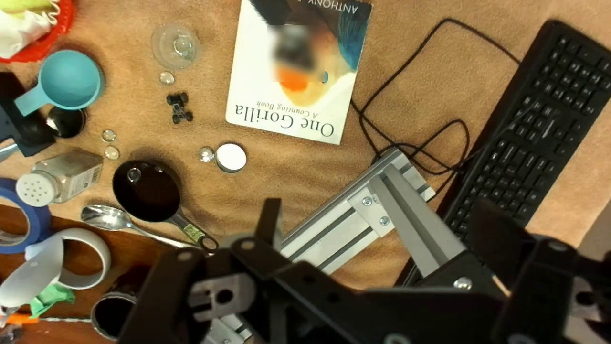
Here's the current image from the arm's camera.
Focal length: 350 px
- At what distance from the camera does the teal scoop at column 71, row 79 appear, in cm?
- 45.4 cm
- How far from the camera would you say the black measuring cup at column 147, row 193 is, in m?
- 0.508 m
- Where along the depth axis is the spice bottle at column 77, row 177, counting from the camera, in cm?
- 43.4 cm
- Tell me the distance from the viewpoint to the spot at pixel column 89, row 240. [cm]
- 51.6 cm
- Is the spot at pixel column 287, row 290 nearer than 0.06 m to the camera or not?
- no
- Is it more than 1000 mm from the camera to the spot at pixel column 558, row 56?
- no
